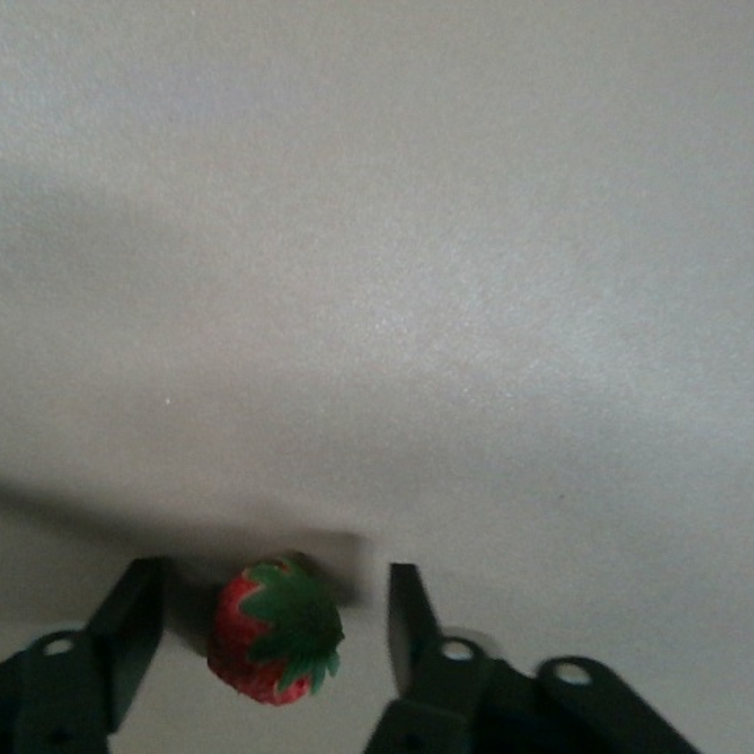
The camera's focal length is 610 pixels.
Prompt: Tell me the width of the small red strawberry in the real world.
Response: Around 32mm

Prompt: Estimate depth: the small red strawberry.
Response: Around 142mm

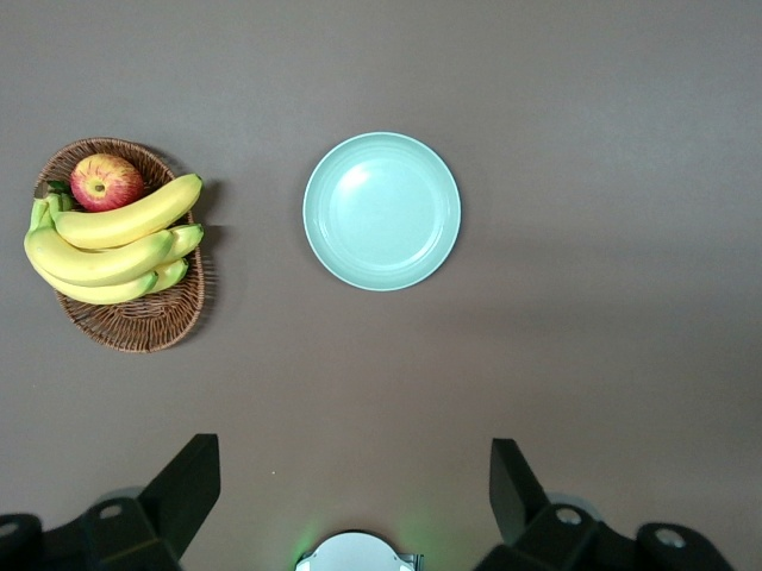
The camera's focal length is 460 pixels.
Prompt: Tell me the width of the plate at <382, 201> in the real world.
Response: Around 199mm

Prompt: Estimate depth: the plate at <382, 201>.
Response: Around 598mm

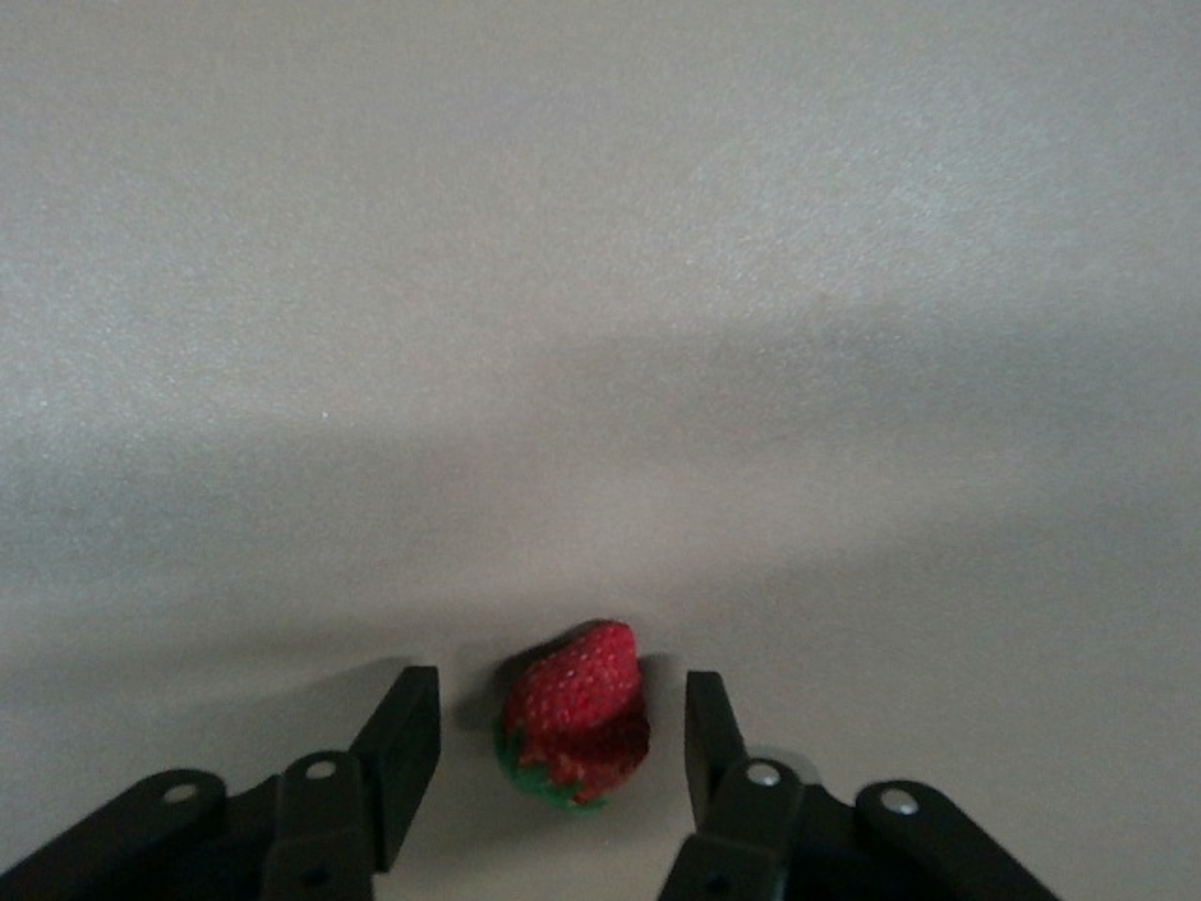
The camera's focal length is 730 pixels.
Prompt: Tell me the width of the strawberry in the real world.
Response: Around 34mm

Prompt: Estimate depth: the strawberry.
Response: Around 146mm

